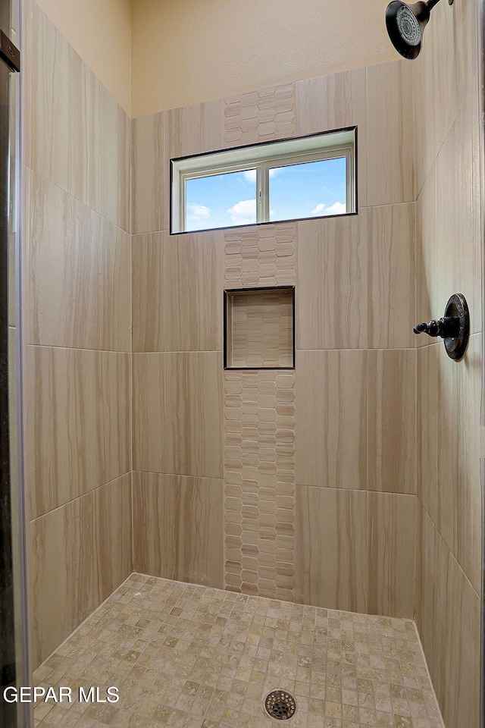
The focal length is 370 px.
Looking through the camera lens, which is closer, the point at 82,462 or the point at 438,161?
the point at 438,161

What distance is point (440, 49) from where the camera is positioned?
109cm

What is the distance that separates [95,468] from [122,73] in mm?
1856

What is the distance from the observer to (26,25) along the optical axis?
1.25 metres

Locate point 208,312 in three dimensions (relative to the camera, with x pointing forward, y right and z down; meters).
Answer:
(1.71, -0.16, -0.24)

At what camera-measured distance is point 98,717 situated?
1076 millimetres

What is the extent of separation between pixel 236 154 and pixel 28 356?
1.27 meters

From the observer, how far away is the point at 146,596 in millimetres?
1646

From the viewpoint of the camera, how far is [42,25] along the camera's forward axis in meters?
1.29

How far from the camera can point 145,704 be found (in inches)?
43.8

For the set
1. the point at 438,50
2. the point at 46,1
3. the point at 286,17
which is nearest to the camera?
the point at 438,50

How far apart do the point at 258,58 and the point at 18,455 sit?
1.90m

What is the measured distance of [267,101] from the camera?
1.64 meters

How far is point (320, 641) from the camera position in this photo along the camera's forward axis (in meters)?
1.38

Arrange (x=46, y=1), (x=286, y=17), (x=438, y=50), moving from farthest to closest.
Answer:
(x=286, y=17) → (x=46, y=1) → (x=438, y=50)

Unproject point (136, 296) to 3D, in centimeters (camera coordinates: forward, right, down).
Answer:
(182, -52, -33)

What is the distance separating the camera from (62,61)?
139 cm

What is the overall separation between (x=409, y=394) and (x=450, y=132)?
0.90 m

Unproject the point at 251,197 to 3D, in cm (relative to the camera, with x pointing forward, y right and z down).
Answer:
(181, 5, -80)

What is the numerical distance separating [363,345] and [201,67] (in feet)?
4.99

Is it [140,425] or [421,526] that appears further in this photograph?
[140,425]

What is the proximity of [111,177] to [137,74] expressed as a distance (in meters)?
0.62

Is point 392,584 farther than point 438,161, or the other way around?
point 392,584
